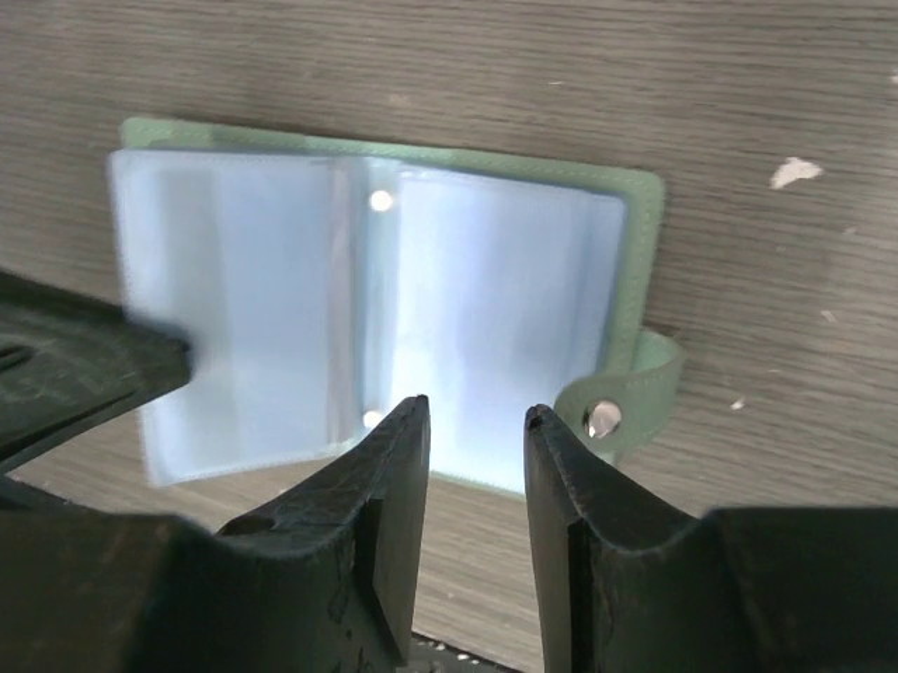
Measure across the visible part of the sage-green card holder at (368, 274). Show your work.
Actual size ≈ 13.7 cm
Edge pixels: (125, 300), (641, 312)
Size in pixels = sqrt((641 - 125)^2 + (312 - 300)^2) = 516 px
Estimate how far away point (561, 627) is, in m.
0.08
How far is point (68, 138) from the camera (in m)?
0.21
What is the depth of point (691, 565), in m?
0.04
